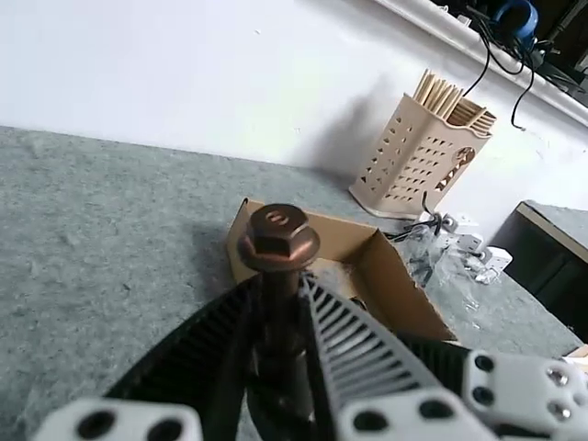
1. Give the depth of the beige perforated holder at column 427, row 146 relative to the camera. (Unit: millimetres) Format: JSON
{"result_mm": 544}
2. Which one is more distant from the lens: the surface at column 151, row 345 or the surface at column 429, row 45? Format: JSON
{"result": "surface at column 429, row 45"}
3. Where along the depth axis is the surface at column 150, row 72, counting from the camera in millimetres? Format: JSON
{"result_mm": 415}
